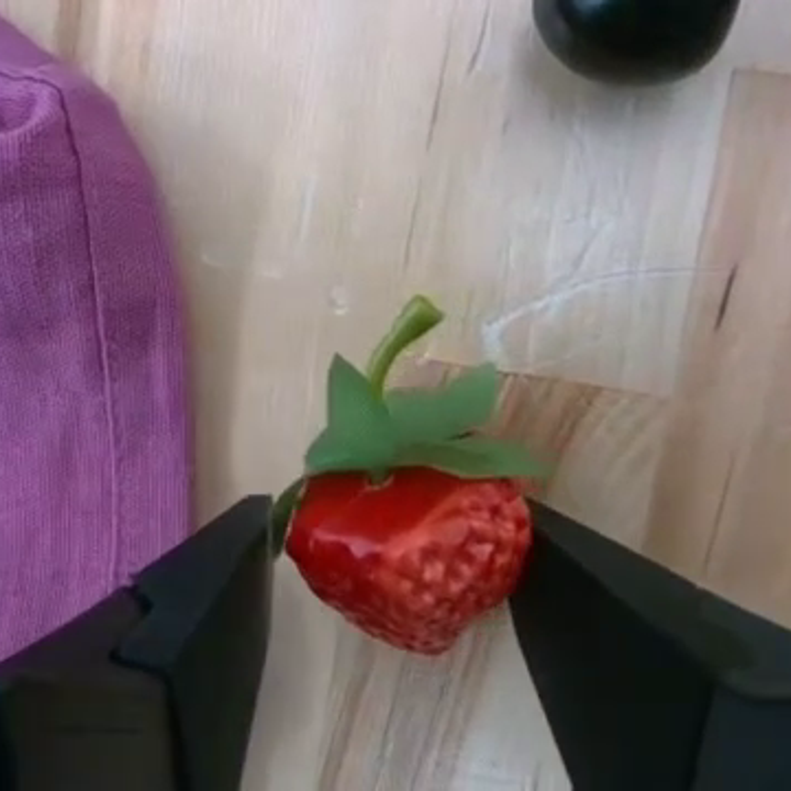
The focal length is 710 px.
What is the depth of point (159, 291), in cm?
11.4
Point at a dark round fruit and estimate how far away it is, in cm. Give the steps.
Pixel: (638, 42)
Edges: (543, 41), (723, 41)
Span in pixels = 723 − 543 = 180 px
Actual span ≈ 2.4 cm
Depth = focal length × actual span ÷ span in pixels = 710 × 2.4 ÷ 180 = 9.5 cm
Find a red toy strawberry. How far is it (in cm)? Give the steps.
Pixel: (403, 506)
Edges: (328, 401), (511, 591)
Span in pixels = √((511 − 328)² + (591 − 401)²) = 264 px
Actual span ≈ 3.6 cm
Depth = focal length × actual span ÷ span in pixels = 710 × 3.6 ÷ 264 = 9.7 cm
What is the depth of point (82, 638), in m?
0.063
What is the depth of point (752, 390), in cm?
11.3
